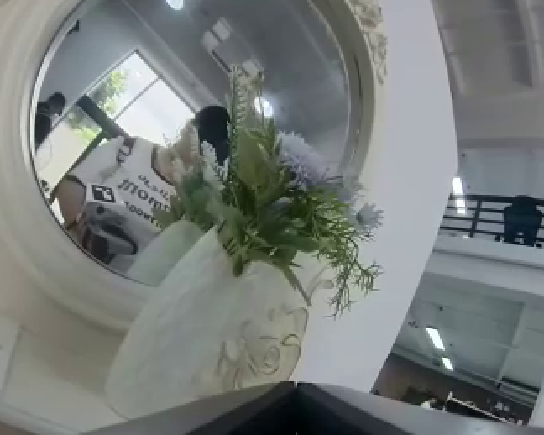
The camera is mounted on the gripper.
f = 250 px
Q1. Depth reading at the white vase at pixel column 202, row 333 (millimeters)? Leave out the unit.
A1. 207

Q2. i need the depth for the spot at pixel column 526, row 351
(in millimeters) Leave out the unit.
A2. 2346

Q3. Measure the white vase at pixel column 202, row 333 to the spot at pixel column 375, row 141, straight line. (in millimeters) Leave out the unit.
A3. 445

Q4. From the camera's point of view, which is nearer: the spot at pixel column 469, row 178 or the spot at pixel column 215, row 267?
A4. spot at pixel column 215, row 267

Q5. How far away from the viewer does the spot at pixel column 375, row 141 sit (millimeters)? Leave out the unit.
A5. 467

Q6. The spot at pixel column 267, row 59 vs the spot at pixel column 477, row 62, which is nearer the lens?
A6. spot at pixel column 267, row 59

